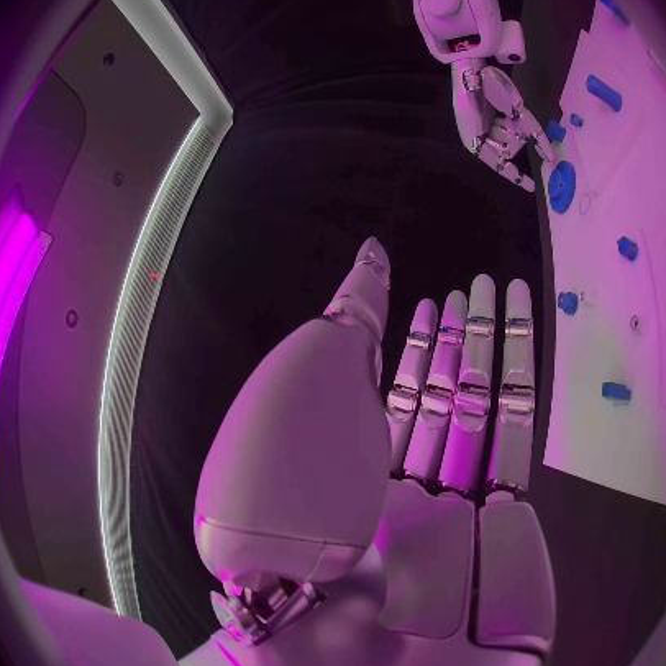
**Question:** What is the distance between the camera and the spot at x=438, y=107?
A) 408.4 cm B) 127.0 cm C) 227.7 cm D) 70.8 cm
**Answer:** D

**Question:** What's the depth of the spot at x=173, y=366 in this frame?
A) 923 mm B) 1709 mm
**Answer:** A

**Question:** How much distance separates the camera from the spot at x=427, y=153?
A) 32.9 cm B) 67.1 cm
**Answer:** B

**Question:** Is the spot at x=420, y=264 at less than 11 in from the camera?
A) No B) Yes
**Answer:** A

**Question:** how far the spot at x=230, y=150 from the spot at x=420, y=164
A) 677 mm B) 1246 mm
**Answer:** B

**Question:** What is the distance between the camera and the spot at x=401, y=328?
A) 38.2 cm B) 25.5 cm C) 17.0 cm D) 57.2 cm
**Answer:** D

